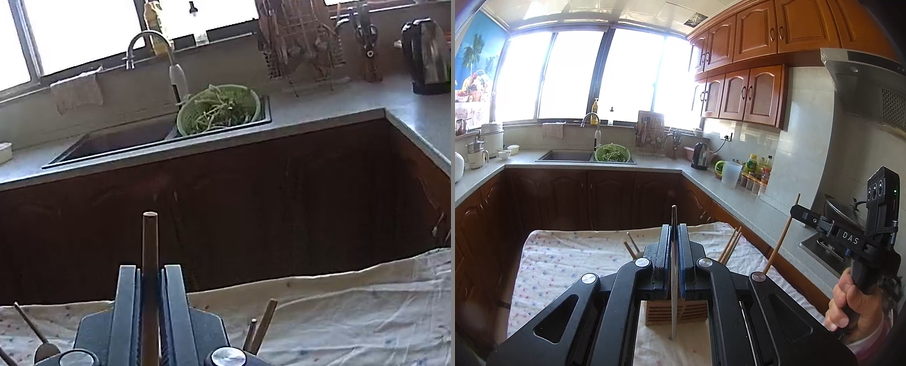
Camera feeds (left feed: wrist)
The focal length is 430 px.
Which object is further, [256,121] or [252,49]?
[252,49]

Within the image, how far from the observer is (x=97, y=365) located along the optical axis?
0.249 ft

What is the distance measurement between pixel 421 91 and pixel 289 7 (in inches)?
22.56

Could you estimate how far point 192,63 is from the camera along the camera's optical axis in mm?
1712

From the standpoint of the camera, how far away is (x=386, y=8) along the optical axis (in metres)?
1.626

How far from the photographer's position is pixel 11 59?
1.958m

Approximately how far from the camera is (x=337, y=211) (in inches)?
51.86

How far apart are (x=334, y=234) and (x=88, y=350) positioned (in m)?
1.328

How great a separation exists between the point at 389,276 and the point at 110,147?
1292mm

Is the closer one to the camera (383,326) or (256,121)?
(383,326)

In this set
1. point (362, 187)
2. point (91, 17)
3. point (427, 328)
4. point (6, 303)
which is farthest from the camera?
point (91, 17)

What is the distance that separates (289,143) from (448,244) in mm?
586

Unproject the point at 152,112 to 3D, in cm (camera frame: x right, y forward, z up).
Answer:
(-31.0, 179.4, 30.4)

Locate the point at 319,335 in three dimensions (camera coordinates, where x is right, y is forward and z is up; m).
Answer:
(0.123, 0.506, -0.190)

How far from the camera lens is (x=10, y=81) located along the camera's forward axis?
1997 millimetres

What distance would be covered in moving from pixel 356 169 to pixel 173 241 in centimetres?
63.5

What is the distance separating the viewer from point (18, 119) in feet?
6.166

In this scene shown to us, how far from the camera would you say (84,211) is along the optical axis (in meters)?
1.390

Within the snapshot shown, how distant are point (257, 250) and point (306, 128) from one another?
428 millimetres

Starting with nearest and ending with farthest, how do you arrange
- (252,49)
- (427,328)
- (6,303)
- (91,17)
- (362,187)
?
(427,328) < (362,187) < (6,303) < (252,49) < (91,17)

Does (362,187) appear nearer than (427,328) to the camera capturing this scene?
No

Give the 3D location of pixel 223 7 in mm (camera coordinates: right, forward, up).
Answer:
(13, 1797, 778)

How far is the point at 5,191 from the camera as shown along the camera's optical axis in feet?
4.558
